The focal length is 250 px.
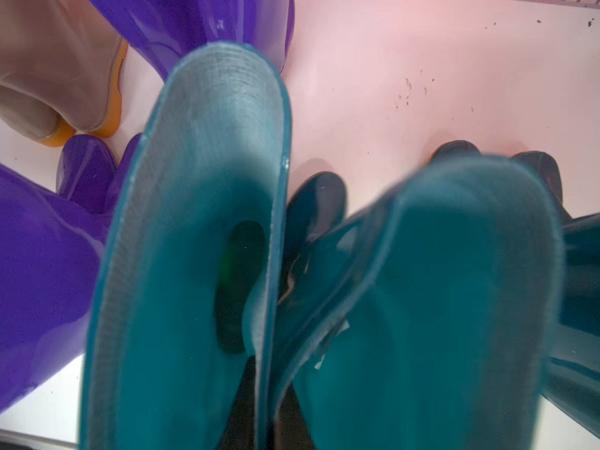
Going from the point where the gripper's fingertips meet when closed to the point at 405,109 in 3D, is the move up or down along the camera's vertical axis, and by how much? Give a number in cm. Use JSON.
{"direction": "up", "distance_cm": 21.8}

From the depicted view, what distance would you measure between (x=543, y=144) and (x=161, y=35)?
1.773 ft

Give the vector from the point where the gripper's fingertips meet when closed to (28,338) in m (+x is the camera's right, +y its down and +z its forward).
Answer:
(-0.157, 0.015, 0.041)

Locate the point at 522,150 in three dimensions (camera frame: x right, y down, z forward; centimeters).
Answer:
(33.0, -10.5, 42.7)

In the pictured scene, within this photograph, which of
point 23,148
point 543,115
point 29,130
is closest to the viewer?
point 29,130

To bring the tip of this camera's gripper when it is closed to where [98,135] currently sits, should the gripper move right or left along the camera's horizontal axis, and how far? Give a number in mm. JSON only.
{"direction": "left", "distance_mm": 297}

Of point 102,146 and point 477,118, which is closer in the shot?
point 102,146

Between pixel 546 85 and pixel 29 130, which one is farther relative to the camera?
pixel 546 85

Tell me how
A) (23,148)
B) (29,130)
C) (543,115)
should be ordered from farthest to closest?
(543,115) → (23,148) → (29,130)

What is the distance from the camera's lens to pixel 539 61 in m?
0.45

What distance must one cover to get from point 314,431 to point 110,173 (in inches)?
14.80

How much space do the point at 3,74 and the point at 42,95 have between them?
0.148 feet

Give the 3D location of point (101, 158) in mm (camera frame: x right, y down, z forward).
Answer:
(-280, -88, 320)

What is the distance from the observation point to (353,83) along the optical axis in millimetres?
410

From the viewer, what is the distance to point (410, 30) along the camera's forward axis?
431mm

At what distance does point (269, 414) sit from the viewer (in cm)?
6.7

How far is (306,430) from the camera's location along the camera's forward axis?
61 mm

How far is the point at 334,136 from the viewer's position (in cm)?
39.7

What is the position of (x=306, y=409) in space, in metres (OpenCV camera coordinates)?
(0.003, 0.117, 0.174)

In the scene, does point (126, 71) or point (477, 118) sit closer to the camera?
point (126, 71)

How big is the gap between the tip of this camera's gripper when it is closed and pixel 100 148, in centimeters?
38.6

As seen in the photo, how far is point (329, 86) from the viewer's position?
40.5 centimetres

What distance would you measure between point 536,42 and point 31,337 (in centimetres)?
70.7

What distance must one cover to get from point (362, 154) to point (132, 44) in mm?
317

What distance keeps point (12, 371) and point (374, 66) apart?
51.4 centimetres

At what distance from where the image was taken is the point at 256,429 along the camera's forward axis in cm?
6.1

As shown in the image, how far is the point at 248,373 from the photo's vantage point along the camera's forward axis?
80 millimetres
